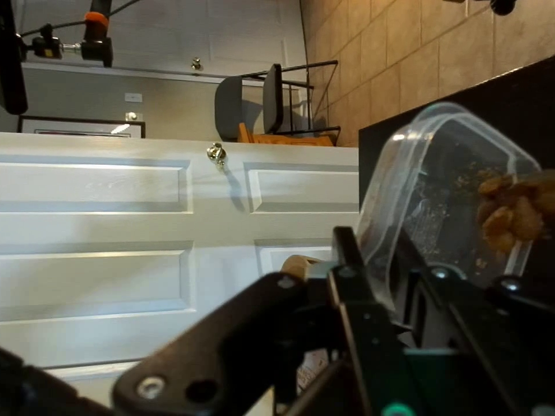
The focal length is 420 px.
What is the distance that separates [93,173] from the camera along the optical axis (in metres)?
1.325

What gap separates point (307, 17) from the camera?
3.547 meters

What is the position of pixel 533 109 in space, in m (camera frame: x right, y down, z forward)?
(0.230, -0.089, 0.374)

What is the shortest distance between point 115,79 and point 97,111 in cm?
29.0

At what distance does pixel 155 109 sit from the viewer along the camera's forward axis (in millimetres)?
3240

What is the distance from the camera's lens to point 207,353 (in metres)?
0.092

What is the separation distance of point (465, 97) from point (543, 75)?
10.1 centimetres

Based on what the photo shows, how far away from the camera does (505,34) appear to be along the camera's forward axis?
1374 millimetres

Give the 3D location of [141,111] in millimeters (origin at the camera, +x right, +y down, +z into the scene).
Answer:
(-1016, -725, 3212)

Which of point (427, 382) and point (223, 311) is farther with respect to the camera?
point (223, 311)

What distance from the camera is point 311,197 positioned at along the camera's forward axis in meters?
1.473

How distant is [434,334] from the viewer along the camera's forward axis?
108 mm

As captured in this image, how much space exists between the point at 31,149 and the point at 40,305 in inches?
19.97

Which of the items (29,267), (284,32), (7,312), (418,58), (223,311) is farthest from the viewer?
(284,32)

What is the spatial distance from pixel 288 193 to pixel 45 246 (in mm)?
739

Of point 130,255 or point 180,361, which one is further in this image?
point 130,255

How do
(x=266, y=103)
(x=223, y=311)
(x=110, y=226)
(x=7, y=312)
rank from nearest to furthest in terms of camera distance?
(x=223, y=311) < (x=7, y=312) < (x=110, y=226) < (x=266, y=103)

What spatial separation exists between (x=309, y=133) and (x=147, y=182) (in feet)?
6.570

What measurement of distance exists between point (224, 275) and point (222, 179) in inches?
13.72

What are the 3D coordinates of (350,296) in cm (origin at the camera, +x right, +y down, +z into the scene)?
(1.9, 2.3, 11.1)

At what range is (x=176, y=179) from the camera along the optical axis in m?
1.383

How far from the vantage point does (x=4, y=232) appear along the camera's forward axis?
1165 millimetres

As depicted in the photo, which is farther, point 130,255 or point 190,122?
point 190,122
